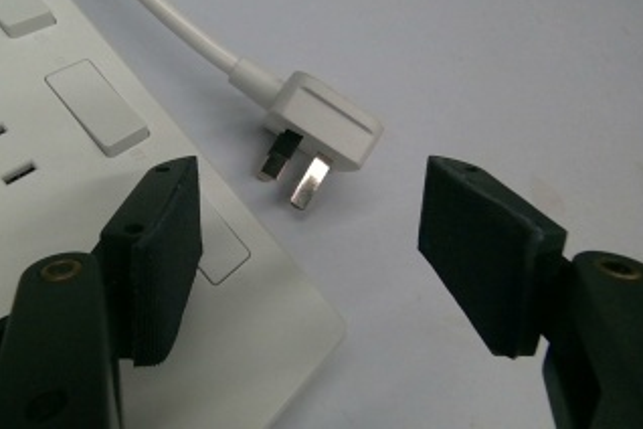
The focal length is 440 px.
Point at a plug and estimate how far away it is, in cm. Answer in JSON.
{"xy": [320, 124], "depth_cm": 13.8}
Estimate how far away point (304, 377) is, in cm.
11.2
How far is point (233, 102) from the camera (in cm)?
16.9
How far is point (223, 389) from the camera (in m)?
0.105
